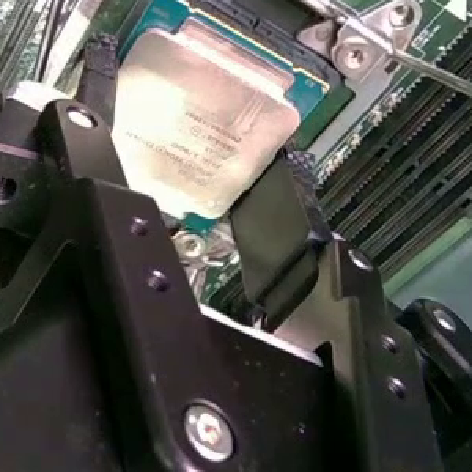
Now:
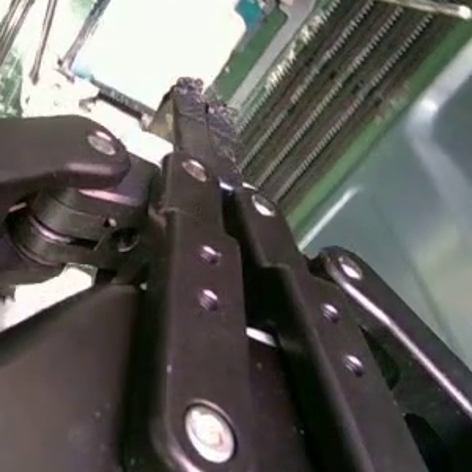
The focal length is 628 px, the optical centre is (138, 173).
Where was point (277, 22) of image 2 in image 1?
[341, 101]
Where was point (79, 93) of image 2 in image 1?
hidden
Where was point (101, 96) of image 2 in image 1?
hidden
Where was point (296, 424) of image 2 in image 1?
on the gripper
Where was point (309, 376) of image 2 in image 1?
on the gripper
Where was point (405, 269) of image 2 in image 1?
out of view
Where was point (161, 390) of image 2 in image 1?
on the gripper
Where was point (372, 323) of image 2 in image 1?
on the gripper
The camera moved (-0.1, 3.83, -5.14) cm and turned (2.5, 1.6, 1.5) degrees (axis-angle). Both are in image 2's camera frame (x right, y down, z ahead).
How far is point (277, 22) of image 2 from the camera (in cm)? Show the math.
In image 1: (341, 101)
Lens distortion: small
Without the rotation = (341, 101) rotated by (-2.5, -1.6, -1.5) degrees = (319, 124)
Parallax in y = 124 − 22 = 102 px
Pixels from centre = 124 − 173 = -49 px
Depth = (focal length × move down − pixels from centre × move ahead) ÷ parallax = (628 × 3.83 − (-49) × (-5.14)) ÷ 102 = (2405.24 − 251.86) ÷ 102 = 2153.38 ÷ 102 = 21.1 cm
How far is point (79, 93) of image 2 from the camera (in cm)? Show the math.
In image 1: hidden, so can't triangulate
Depth ≈ 22.2 cm
